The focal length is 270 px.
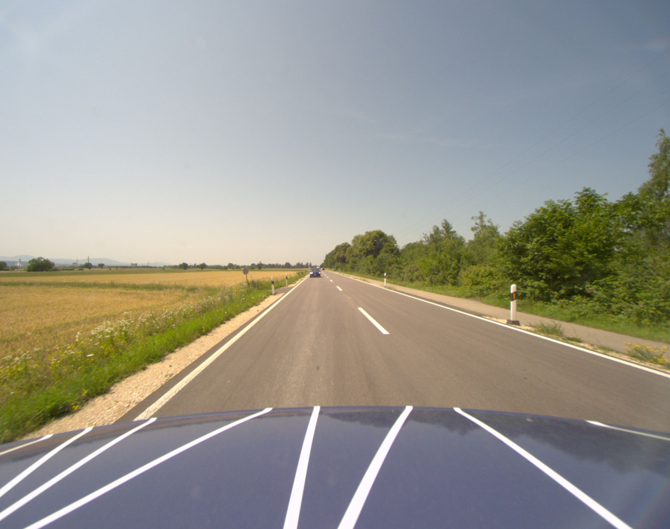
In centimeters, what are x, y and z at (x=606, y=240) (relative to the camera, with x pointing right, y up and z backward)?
(998, 88, -1084)

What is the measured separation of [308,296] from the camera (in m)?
15.4

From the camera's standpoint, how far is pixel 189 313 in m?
8.81

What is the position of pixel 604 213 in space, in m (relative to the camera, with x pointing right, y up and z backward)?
(10.70, 2.02, -11.73)

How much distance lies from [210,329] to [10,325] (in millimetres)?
7723

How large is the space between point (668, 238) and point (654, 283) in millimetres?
26665

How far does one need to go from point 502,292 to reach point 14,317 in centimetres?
2176

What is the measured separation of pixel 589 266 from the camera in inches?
409

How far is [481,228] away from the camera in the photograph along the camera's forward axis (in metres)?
61.1

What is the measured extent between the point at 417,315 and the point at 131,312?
451 inches

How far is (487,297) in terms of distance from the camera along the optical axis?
54.3ft

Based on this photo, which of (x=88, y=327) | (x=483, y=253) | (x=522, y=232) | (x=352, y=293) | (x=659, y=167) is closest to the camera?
(x=88, y=327)

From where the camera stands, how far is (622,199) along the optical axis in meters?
11.5

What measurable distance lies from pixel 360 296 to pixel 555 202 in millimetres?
10010

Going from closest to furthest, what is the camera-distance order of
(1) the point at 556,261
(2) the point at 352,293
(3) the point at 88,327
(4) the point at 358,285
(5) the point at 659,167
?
(3) the point at 88,327 < (1) the point at 556,261 < (2) the point at 352,293 < (4) the point at 358,285 < (5) the point at 659,167

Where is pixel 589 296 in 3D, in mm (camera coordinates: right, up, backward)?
(9214, -1174, -10574)

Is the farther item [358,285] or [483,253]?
[483,253]

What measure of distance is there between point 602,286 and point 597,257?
4.49ft

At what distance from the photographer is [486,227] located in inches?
2195

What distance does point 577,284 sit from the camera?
37.1 ft

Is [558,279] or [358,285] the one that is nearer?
[558,279]

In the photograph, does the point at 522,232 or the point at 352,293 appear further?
the point at 352,293

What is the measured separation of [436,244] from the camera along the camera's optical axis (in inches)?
2857
